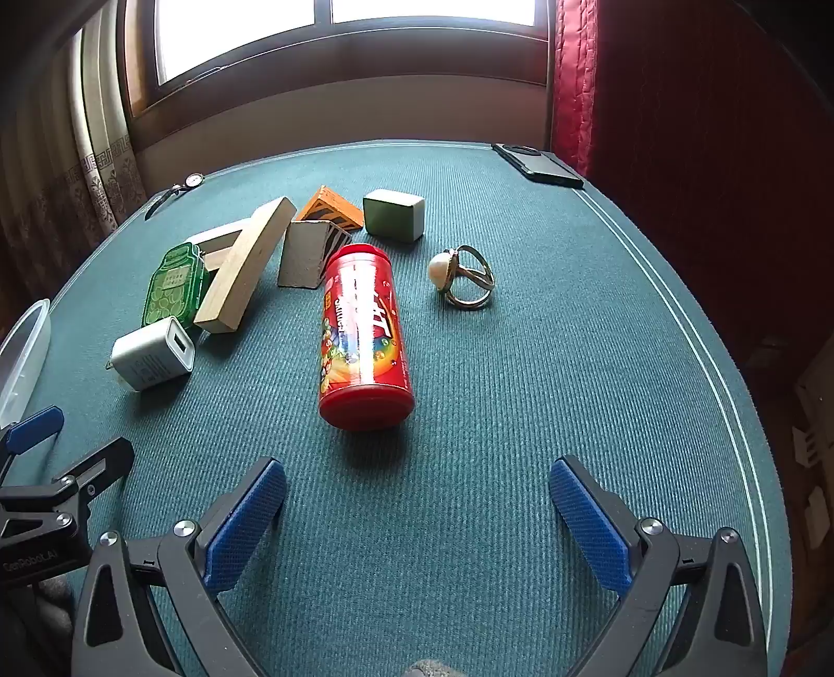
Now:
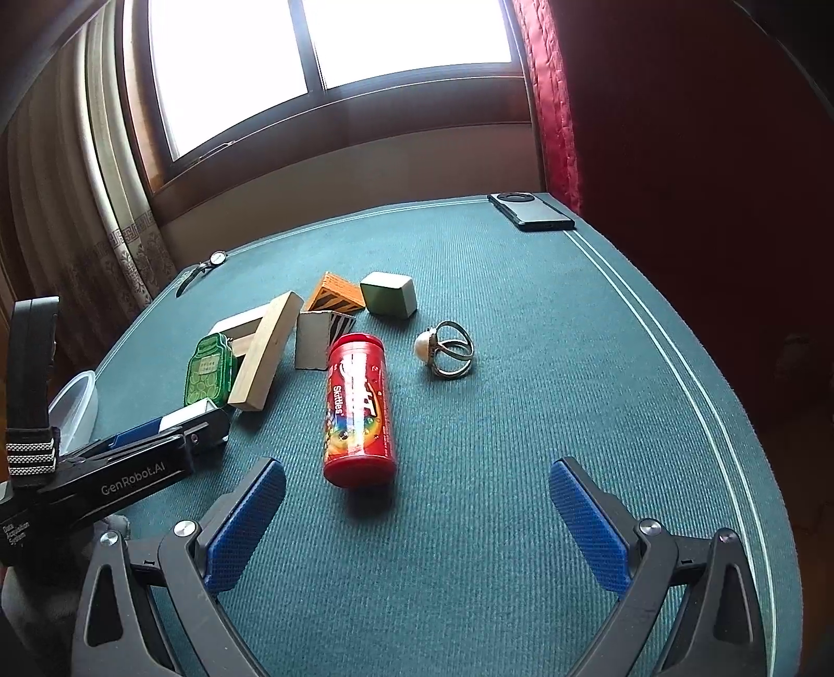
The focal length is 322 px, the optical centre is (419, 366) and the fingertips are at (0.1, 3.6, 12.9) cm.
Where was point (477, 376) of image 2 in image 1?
[496, 310]
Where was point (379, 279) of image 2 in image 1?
[385, 195]
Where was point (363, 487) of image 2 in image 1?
[367, 429]
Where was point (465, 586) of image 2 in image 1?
[497, 555]
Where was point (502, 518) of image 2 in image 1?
[536, 472]
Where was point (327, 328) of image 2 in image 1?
[322, 241]
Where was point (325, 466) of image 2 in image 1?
[323, 398]
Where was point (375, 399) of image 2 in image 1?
[389, 317]
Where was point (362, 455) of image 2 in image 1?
[373, 385]
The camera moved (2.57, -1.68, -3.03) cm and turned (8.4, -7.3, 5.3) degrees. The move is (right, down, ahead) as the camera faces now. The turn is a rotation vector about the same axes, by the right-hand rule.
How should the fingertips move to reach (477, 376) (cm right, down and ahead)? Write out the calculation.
Same point in image 1: (496, 310)
Lens distortion: small
Corrected for the turn = (496, 310) rotated by (-8.4, 7.3, -5.3) degrees = (536, 348)
Parallax in x = 536 - 477 = 59 px
Pixels from centre = 536 - 419 = 117 px
Depth = (focal length × move right - pixels from centre × move ahead) / parallax = (322 × 2.57 - 117 × (-3.03)) / 59 = (827.54 - (-354.51)) / 59 = 1182.05 / 59 = 20.0 cm
Right of the camera = (x - centre x) × depth / focal length = (477 - 419) × 20.0 / 322 = 3.6 cm
Down from the camera = (y - centre y) × depth / focal length = (376 - 366) × 20.0 / 322 = 0.6 cm
From the fingertips = (right, down, depth) - fingertips = (3.6, 0.6, 20.0) - (0.1, 3.6, 12.9) = (3.5, -3.0, 7.1) cm
Is that point where the fingertips would close? no
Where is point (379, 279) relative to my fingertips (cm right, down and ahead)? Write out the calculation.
Same point in image 1: (385, 195)
Lens distortion: too large to triangulate
Depth ≈ 24.3 cm
Right of the camera ≈ -3.1 cm
Down from the camera ≈ -6.8 cm
From the fingertips = (right, down, depth) - fingertips = (-3.1, -6.8, 24.3) - (0.1, 3.6, 12.9) = (-3.2, -10.4, 11.4) cm
Is that point where the fingertips would close? no
